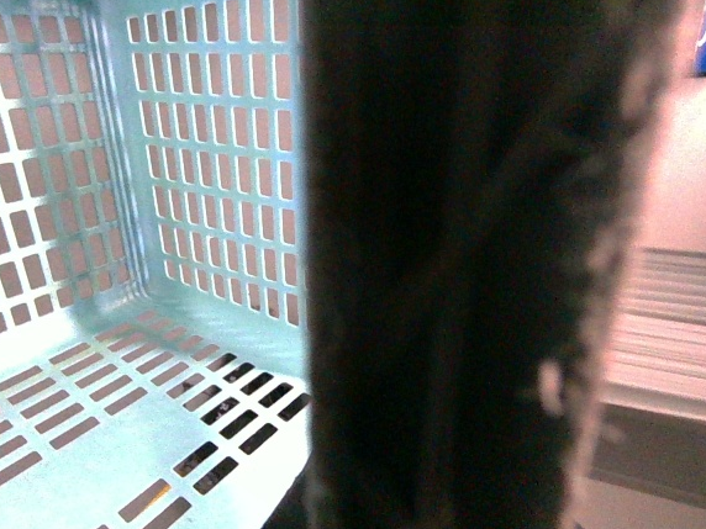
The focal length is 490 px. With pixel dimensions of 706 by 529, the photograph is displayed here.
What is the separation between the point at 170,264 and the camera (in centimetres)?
33.5

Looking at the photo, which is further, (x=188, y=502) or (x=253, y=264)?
(x=253, y=264)

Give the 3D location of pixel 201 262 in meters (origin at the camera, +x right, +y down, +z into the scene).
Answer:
(-0.100, -0.002, 0.322)

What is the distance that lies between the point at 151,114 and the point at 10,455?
0.653 feet

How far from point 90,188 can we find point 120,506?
187 millimetres

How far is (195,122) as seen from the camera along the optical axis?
0.279m

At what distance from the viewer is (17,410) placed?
25.7 cm

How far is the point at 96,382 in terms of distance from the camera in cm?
27.7

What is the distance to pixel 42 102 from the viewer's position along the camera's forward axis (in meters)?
0.265

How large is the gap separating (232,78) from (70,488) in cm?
21.5

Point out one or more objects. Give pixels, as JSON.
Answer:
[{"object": "dark handle", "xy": [473, 244]}]

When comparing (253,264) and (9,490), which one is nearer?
(9,490)

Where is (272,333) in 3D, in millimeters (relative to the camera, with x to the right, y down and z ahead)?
(-50, 43, 305)

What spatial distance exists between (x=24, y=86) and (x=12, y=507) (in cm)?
20.9

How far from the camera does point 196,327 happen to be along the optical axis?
0.318 m

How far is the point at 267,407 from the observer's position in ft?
0.878

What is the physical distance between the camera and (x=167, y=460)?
23.5 centimetres
